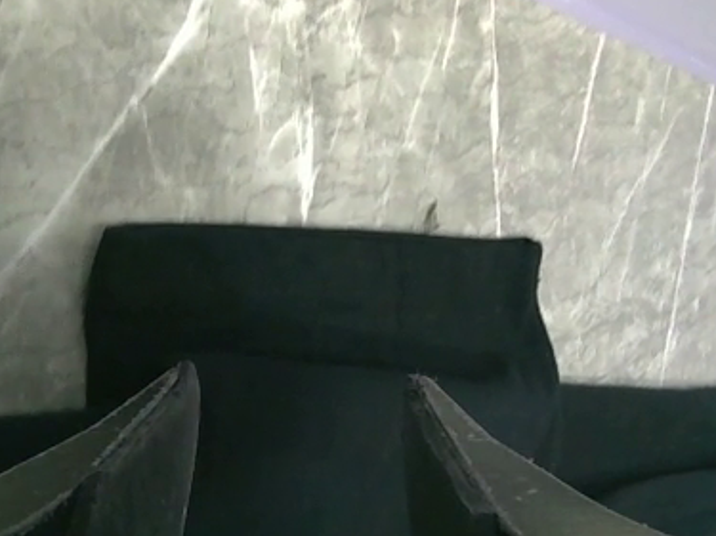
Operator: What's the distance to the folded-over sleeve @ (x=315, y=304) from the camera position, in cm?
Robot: approximately 21.9 cm
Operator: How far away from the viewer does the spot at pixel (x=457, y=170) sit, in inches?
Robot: approximately 10.7 in
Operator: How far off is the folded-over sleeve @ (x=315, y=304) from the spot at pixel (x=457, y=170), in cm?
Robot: approximately 8.4 cm
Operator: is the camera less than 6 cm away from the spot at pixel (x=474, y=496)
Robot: nope
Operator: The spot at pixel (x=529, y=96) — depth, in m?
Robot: approximately 0.304 m
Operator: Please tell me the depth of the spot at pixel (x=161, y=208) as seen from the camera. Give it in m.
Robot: approximately 0.182 m
